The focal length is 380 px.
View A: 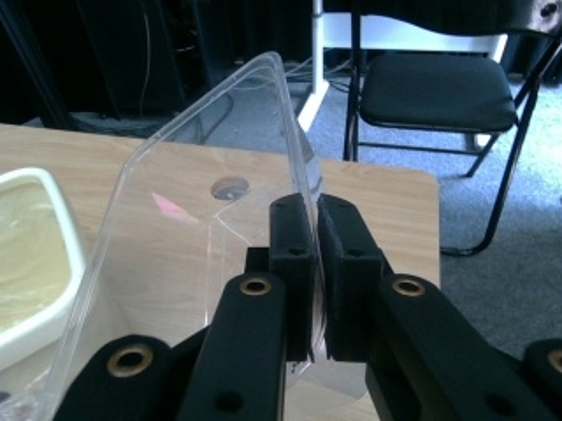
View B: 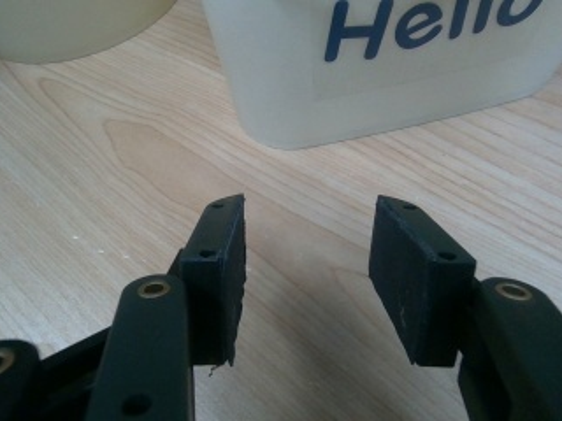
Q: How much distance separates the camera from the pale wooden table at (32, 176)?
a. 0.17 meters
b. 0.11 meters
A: a.
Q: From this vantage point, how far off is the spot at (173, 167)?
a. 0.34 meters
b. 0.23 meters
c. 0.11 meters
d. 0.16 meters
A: d.
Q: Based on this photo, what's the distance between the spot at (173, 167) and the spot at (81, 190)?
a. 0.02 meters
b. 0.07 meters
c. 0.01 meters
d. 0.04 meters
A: d.
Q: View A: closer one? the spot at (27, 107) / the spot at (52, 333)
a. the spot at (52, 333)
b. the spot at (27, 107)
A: a.
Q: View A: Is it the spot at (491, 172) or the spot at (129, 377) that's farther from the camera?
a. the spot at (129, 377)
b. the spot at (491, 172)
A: b.
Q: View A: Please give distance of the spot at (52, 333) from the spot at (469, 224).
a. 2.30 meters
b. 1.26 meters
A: b.
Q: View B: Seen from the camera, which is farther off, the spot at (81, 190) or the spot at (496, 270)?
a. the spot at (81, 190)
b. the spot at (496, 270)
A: a.
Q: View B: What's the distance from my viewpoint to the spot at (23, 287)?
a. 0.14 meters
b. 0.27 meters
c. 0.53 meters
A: a.
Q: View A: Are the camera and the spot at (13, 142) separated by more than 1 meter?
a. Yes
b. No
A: b.
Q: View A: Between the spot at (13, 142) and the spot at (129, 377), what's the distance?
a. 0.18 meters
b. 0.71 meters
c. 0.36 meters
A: b.
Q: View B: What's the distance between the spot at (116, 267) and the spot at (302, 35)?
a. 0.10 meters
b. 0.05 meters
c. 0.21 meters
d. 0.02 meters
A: a.
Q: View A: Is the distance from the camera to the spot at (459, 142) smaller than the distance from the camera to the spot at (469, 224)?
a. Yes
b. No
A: b.
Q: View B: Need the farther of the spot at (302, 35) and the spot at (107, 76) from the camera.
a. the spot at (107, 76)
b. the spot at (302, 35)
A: a.
